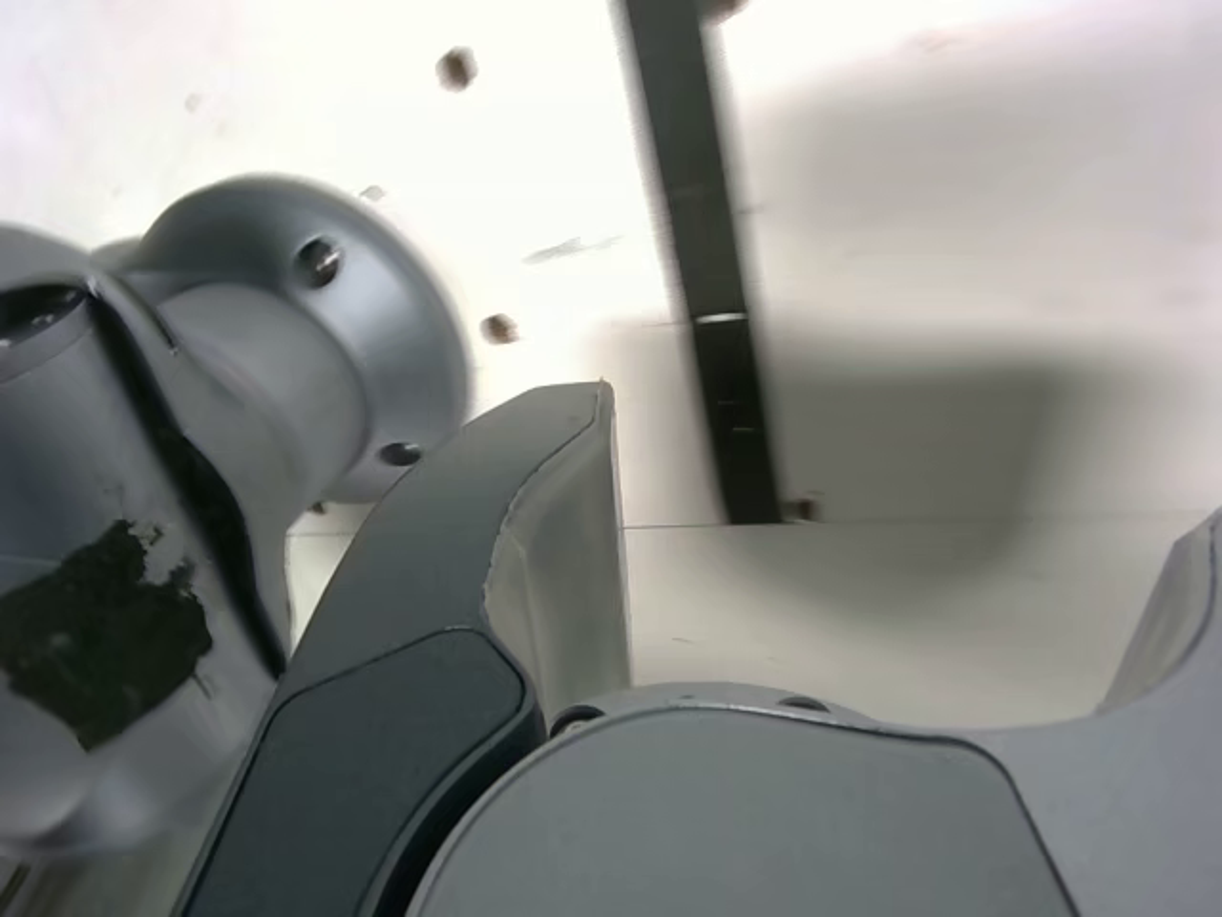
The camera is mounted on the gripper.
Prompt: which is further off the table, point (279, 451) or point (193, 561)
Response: The one that's higher is point (193, 561).

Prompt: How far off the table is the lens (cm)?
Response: The camera is 18.3cm above the table.

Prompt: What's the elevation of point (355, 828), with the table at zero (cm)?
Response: Point (355, 828) is 15.7cm above the table.

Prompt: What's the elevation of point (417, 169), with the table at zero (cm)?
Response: Measured up from the table, point (417, 169) is at 0.0cm.

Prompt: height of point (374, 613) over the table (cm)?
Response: Point (374, 613) is 13.6cm above the table.

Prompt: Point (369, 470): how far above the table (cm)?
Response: Point (369, 470) is 1.6cm above the table.

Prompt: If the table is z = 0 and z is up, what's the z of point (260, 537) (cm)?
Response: Relative to the table, the height of point (260, 537) is 7.3cm.

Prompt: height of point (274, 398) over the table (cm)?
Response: Measured up from the table, point (274, 398) is at 4.7cm.

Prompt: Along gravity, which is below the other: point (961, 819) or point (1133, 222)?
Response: The one that's lower is point (1133, 222).

